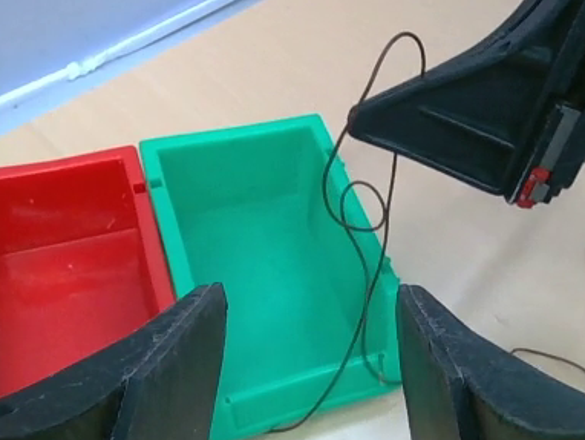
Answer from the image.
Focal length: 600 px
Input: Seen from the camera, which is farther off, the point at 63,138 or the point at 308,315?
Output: The point at 63,138 lies farther out.
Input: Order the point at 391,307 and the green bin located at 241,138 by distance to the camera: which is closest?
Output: Closer: the point at 391,307
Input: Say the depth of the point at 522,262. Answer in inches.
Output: Its depth is about 17.6 inches.
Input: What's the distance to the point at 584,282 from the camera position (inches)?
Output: Somewhere near 17.4 inches.
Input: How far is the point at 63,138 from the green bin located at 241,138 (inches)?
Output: My estimate is 6.6 inches.
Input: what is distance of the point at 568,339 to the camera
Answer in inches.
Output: I'd estimate 16.3 inches.
